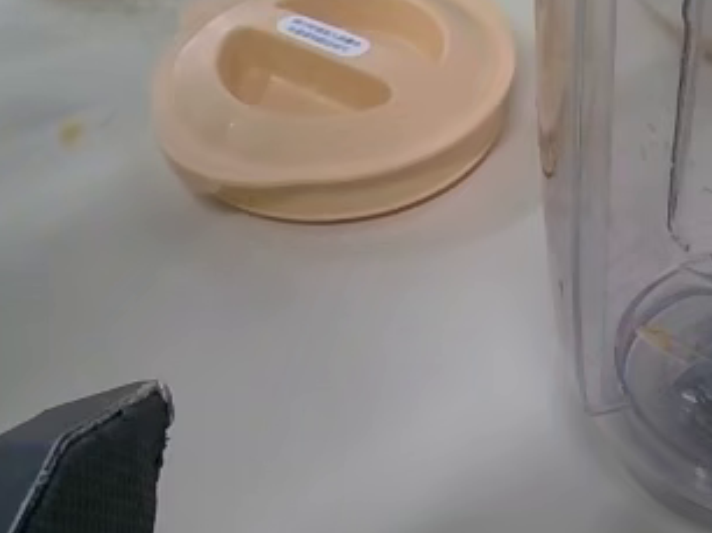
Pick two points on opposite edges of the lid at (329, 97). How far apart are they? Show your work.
Physical size ≈ 12.2 cm
Endpoints: (153, 113), (510, 81)
Size in the image = sqrt((510 - 153)^2 + (113 - 81)^2) = 358 px
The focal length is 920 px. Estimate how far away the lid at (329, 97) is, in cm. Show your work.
Distance from the camera = focal length * physical size / size in the image = 920 * 12.2 / 358 = 31.4 cm
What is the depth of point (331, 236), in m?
0.298
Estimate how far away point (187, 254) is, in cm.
29.7
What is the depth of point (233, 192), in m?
0.302
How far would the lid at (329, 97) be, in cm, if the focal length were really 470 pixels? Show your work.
Distance from the camera = focal length * physical size / size in the image = 470 * 12.2 / 358 = 16.0 cm
